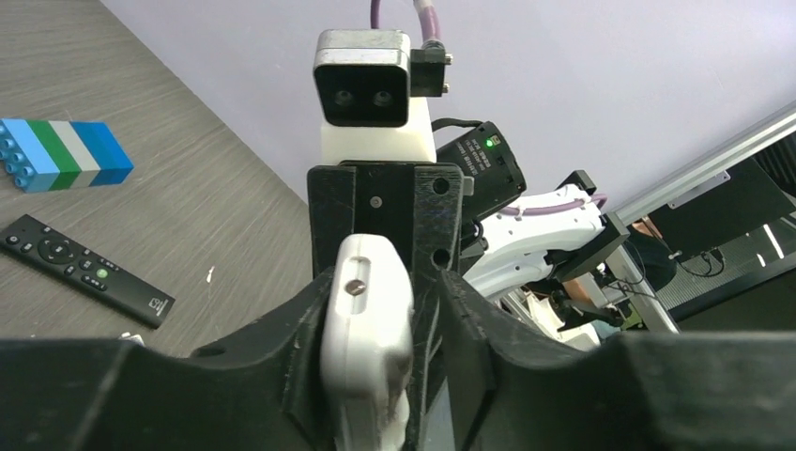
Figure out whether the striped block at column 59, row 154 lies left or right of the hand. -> left
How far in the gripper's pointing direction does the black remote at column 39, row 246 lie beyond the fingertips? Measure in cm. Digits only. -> 13.5
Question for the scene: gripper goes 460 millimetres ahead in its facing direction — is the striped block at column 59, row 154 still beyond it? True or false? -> false
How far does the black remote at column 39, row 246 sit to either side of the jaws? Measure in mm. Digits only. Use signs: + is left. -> 314
